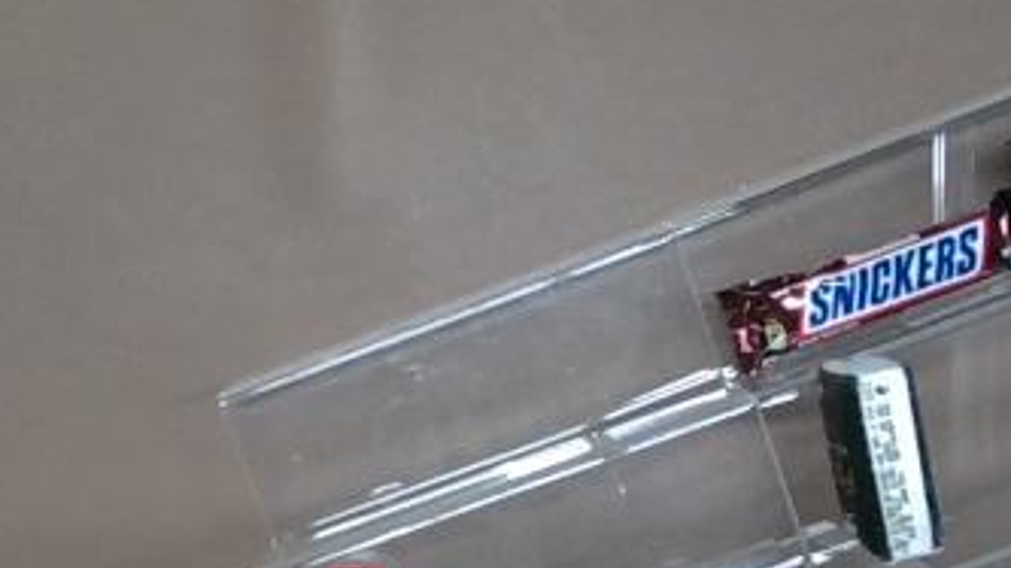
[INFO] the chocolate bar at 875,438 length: 7.6 centimetres
